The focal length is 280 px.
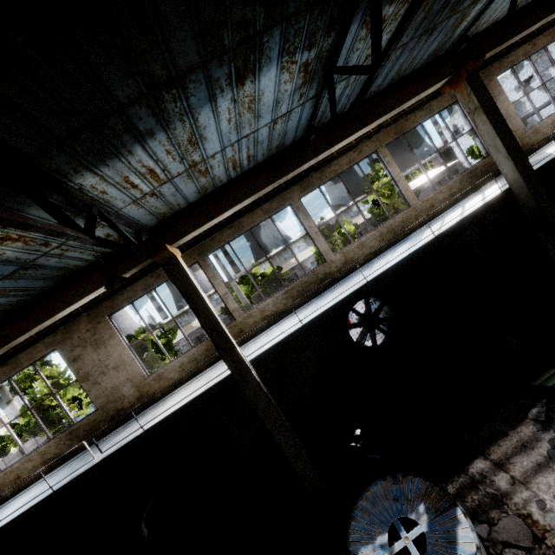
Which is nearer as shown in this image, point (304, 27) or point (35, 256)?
point (304, 27)

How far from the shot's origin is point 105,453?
25.3 feet

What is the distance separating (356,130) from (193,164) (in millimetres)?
4625

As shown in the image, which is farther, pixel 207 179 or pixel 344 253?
pixel 344 253

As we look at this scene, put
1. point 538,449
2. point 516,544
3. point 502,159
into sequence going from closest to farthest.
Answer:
point 516,544 → point 538,449 → point 502,159

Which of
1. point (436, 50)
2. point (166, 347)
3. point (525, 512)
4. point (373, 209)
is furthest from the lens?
point (373, 209)

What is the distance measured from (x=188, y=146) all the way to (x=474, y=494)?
982 cm

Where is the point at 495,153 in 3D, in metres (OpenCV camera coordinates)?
(6.60, -3.77, 8.40)

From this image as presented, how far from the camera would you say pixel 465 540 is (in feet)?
13.6

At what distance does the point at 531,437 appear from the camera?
230 inches

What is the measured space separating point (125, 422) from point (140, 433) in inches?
116

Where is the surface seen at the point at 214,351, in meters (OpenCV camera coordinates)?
(-2.31, 2.73, 10.20)

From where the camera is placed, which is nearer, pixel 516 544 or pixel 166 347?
pixel 516 544

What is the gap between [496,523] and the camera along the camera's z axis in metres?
4.91

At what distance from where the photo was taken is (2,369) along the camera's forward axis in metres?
9.49

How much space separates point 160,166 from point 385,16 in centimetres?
661

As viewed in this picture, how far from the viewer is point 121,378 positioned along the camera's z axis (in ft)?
32.4

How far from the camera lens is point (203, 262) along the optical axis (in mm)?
10195

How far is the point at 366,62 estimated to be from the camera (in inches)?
324

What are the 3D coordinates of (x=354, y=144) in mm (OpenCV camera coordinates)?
(2964, -5142, 10719)

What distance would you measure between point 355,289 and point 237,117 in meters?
5.63

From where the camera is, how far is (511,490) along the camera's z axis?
5219mm

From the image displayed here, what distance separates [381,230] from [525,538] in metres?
8.82
